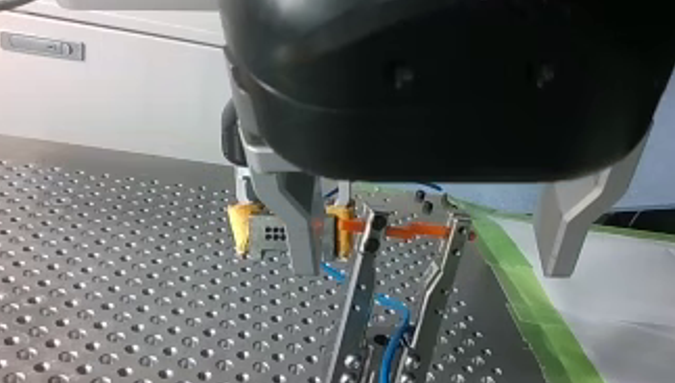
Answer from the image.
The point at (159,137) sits 108 centimeters from the camera.
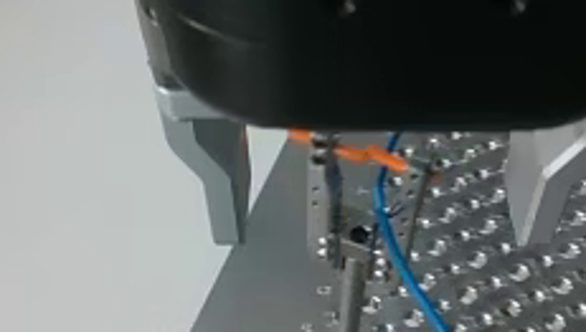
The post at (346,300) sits 26 centimeters from the camera.
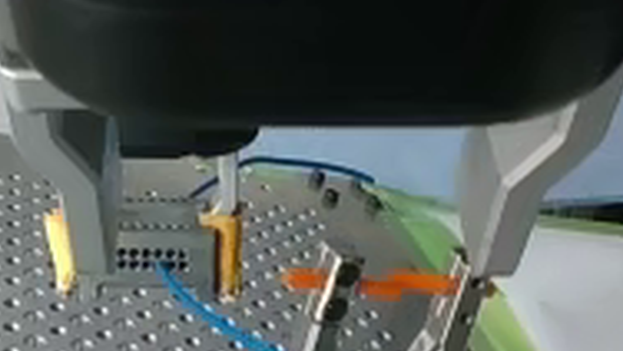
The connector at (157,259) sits 33 centimeters from the camera.
